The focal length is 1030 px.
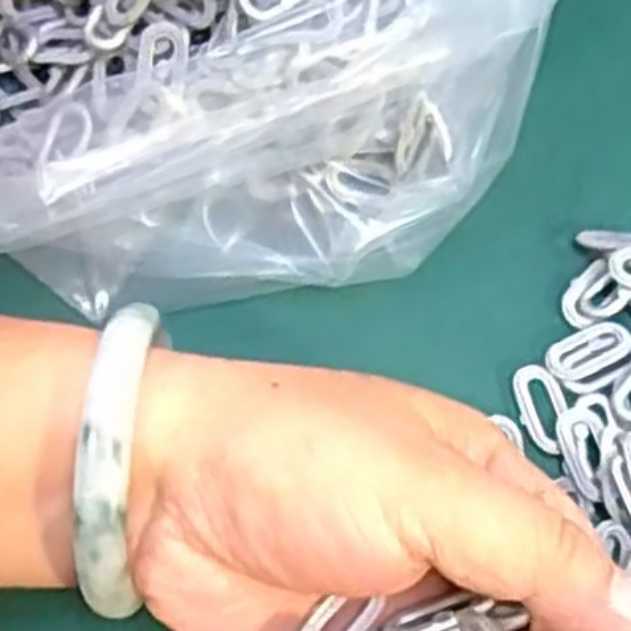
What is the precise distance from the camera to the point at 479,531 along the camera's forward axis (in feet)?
0.630

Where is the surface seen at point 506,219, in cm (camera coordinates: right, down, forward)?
(5.9, -3.0, 31.7)

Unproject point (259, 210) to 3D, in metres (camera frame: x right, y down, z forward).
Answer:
(-0.017, -0.032, 0.314)

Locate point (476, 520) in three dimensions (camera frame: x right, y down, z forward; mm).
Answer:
(30, 39, 192)

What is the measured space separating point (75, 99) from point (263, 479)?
164 millimetres

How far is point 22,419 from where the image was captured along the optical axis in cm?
20.9

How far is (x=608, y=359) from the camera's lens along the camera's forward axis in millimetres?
295

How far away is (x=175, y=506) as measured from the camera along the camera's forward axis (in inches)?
8.12

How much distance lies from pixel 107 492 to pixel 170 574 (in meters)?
0.023

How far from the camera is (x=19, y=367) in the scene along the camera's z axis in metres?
0.214

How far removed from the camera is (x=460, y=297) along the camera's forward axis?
0.304m

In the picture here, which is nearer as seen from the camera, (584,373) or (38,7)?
(584,373)

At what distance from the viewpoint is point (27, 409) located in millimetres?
210

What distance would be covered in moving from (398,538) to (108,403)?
63 millimetres

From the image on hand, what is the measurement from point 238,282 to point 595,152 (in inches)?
4.93

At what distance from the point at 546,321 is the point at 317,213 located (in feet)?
0.253

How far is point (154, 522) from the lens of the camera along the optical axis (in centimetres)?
20.9

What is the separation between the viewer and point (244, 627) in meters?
0.216
